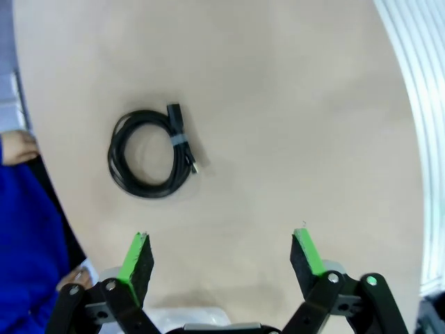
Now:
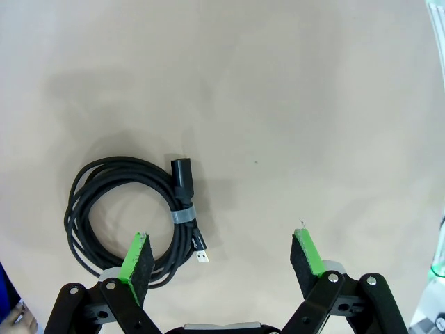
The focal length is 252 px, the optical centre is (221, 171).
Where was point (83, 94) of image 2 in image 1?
[115, 78]
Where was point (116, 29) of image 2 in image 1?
[129, 37]
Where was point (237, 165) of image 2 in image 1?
[210, 104]
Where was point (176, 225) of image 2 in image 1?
[174, 147]
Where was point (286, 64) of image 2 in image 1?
[231, 33]
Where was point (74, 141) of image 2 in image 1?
[113, 107]
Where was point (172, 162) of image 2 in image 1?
[167, 106]
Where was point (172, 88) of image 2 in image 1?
[165, 64]
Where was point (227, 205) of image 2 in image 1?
[209, 132]
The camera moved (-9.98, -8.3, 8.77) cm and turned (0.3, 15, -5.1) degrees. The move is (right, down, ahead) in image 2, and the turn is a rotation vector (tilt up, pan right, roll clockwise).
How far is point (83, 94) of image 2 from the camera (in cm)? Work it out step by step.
Same point in image 1: (115, 78)
Lens distortion: too large to triangulate
Estimated depth ≈ 19.1 cm
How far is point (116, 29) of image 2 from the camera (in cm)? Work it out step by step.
Same point in image 1: (129, 37)
Lens distortion: too large to triangulate
Estimated depth ≈ 17.8 cm
